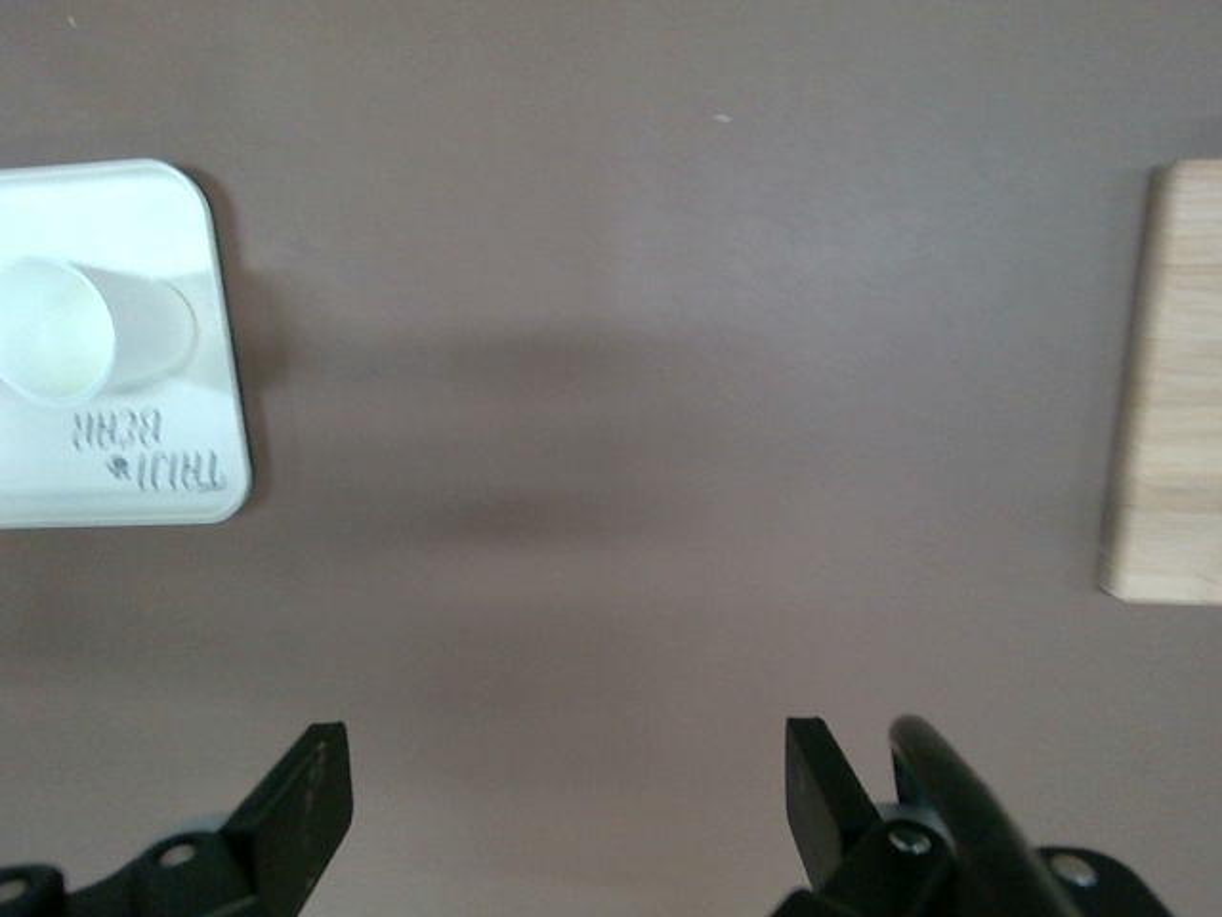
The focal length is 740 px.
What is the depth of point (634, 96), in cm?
40.5
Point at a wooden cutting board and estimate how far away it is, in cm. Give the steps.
Location: (1165, 514)
Opposite edges: (1161, 176), (1161, 600)
Span in pixels = 600 - 176 = 424 px
Physical span: about 23.2 cm
Distance = focal length * physical span / span in pixels = 740 * 23.2 / 424 = 40.5 cm
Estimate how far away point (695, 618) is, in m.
0.464
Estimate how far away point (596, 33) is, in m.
0.400
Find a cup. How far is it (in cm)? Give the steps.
Location: (86, 333)
Opposite edges: (98, 270), (98, 394)
Span in pixels = 394 - 270 = 124 px
Physical span: about 6.5 cm
Distance = focal length * physical span / span in pixels = 740 * 6.5 / 124 = 38.8 cm
